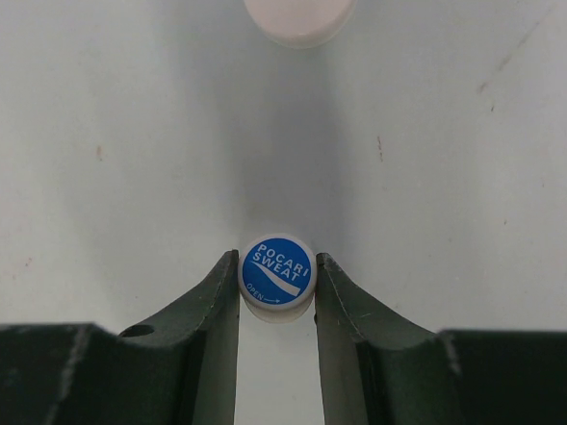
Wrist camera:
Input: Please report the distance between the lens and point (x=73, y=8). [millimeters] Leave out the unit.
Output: 155
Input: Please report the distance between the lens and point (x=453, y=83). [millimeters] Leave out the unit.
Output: 134
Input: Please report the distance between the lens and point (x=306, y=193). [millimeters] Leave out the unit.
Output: 153
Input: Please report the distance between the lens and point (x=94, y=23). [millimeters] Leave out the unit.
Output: 155
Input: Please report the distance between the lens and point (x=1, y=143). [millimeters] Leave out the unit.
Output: 177
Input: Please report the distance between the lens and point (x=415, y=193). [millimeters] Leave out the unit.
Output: 145
